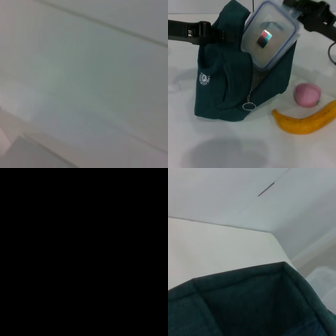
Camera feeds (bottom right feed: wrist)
Question: What's the z-distance of the spot at (181, 168) from the camera? Answer in a sentence.
Answer: It's about 417 millimetres away.

Question: Under 780 millimetres from the camera, the spot at (335, 228)?
Answer: Nope

Question: What's the range from the camera to the spot at (308, 229)? Tell me briefly.
Answer: Depth: 1005 millimetres.

